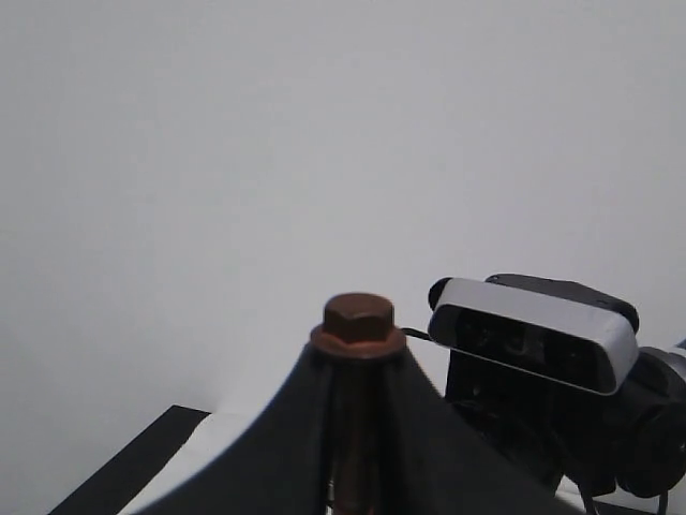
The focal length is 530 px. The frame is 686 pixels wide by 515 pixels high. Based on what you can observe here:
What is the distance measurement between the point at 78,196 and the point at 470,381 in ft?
2.208

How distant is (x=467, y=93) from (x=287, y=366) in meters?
0.433

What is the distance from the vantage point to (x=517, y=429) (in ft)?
0.720

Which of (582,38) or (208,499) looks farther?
(582,38)

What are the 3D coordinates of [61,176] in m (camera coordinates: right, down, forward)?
(-0.392, -0.080, 0.742)

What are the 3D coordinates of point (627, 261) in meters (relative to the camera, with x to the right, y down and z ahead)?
(0.315, 0.030, 0.593)

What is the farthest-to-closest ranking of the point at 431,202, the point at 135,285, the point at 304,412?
1. the point at 135,285
2. the point at 431,202
3. the point at 304,412

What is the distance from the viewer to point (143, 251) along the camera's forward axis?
746 mm

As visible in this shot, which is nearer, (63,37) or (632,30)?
(632,30)

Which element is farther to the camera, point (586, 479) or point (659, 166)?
point (659, 166)

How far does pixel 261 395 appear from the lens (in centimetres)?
77.1

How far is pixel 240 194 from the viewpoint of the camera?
68.5 cm

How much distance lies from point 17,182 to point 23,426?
42.7 cm

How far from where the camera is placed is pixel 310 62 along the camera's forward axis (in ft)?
2.015

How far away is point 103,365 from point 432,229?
1.815 feet

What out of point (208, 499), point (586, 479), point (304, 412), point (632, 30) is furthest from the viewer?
point (632, 30)

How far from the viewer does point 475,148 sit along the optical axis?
23.51 inches

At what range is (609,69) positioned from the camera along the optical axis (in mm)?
543

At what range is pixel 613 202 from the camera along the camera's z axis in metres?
0.578

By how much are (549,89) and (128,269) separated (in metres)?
0.597

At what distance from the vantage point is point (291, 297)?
711mm

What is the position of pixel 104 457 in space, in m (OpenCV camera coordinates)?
(-0.390, 0.363, 0.870)

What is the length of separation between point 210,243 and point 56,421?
17.59 inches
